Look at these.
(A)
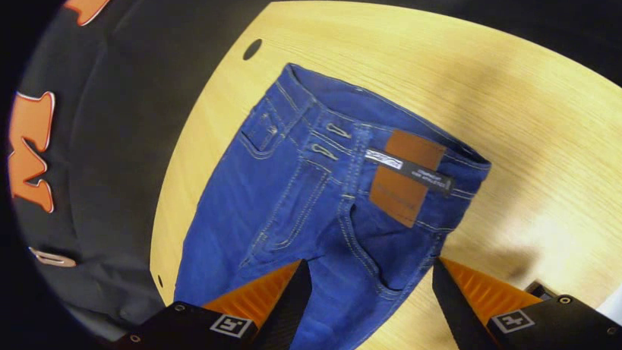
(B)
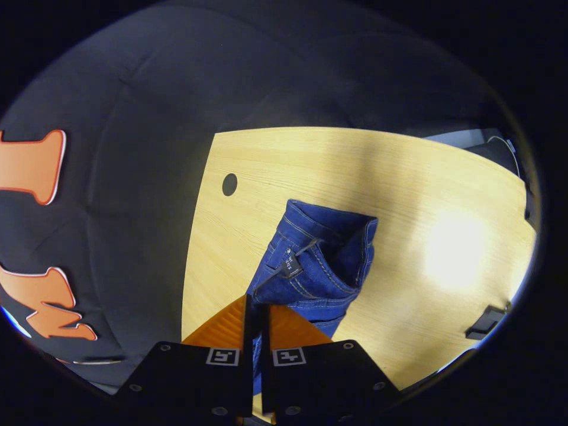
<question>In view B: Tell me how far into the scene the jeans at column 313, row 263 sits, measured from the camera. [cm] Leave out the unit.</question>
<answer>12.4</answer>
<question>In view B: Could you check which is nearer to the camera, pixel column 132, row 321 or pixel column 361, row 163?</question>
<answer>pixel column 361, row 163</answer>
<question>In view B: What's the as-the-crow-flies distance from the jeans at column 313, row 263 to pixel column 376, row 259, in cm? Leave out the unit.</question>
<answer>13.1</answer>
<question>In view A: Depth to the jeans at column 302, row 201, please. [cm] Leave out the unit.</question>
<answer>22.4</answer>
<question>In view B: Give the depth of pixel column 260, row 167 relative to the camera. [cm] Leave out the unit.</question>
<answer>35.8</answer>
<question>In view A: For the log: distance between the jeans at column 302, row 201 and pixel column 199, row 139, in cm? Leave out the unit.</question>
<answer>35.9</answer>
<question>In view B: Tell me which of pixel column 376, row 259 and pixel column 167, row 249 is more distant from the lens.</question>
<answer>pixel column 167, row 249</answer>
